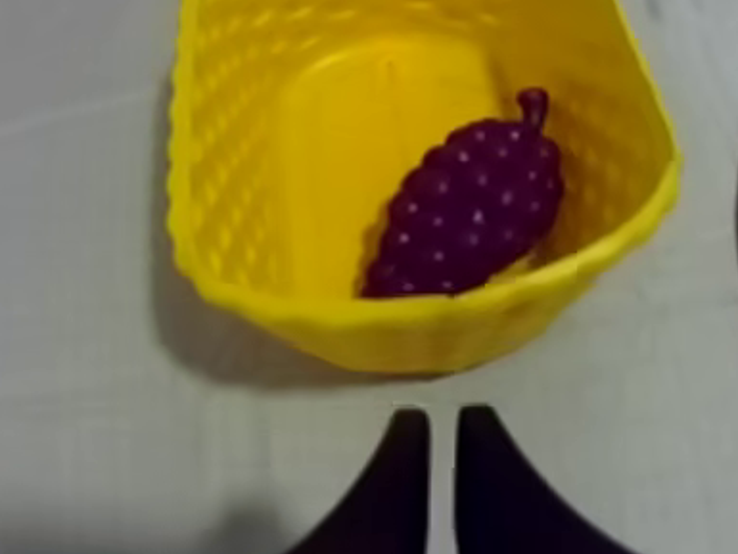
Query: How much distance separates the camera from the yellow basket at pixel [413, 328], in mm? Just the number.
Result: 247
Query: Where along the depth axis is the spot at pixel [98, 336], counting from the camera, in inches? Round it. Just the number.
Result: 15
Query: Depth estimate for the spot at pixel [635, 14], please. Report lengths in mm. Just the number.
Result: 425
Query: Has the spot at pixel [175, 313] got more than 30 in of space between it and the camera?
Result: nope
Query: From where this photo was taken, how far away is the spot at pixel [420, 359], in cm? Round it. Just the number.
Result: 30
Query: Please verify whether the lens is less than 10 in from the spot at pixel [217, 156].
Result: nope
